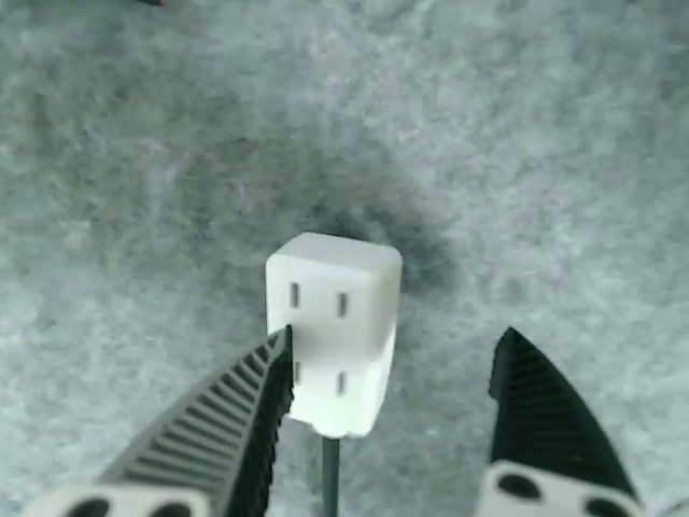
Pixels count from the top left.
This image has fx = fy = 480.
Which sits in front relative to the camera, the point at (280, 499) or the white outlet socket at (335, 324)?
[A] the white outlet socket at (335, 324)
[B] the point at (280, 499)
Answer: [A]
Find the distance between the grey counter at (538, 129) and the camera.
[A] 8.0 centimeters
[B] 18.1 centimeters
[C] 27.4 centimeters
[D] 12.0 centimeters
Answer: [D]
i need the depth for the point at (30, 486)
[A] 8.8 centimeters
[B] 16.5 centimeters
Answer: [B]
